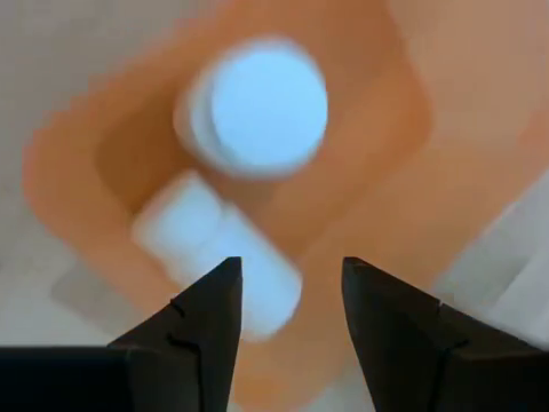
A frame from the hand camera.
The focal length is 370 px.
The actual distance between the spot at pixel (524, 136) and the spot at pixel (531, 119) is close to 1.2 centimeters.
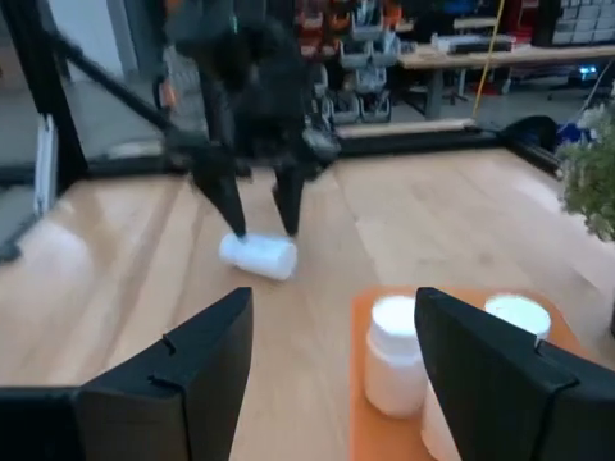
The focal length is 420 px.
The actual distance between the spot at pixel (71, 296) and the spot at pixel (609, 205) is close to 44.2 centimeters.
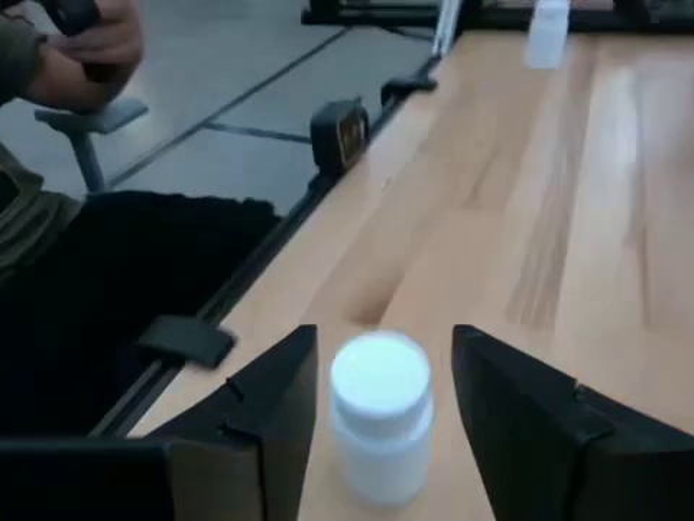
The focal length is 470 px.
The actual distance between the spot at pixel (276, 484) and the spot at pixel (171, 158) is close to 230.7 centimeters.
